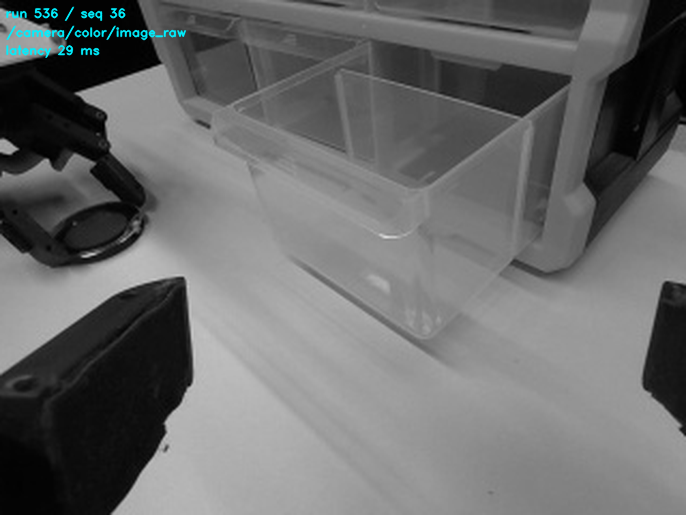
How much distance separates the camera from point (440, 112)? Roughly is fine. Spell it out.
Two hundred ten millimetres.
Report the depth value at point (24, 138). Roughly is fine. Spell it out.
Three hundred thirty millimetres.
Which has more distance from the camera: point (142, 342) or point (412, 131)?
Point (412, 131).
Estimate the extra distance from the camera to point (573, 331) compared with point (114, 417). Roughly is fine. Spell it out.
One hundred fifty-two millimetres.
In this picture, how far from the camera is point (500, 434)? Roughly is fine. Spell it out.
One hundred eighty-five millimetres.
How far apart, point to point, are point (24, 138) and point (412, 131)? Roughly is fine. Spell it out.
Two hundred seventy-two millimetres.
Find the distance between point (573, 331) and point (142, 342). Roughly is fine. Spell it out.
Two hundred five millimetres.
